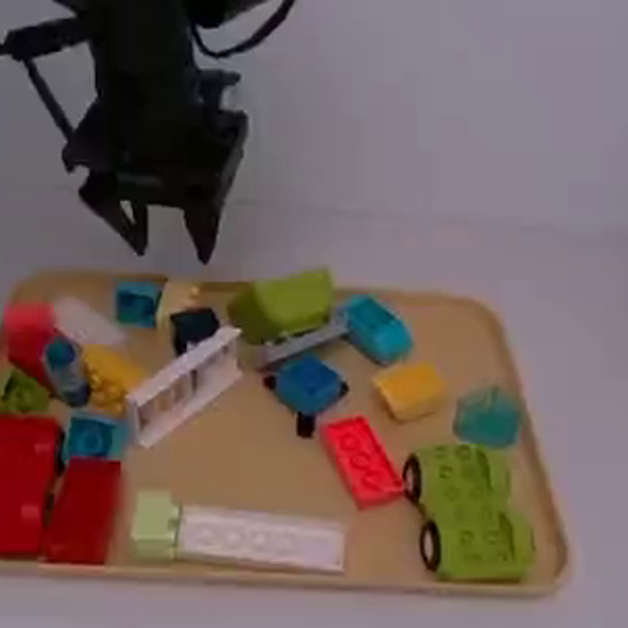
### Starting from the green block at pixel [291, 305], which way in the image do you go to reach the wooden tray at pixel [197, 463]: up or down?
down

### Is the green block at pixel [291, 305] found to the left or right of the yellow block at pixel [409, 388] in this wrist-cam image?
left

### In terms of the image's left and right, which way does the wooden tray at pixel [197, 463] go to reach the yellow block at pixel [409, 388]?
right

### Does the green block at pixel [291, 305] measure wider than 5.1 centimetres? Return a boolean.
false

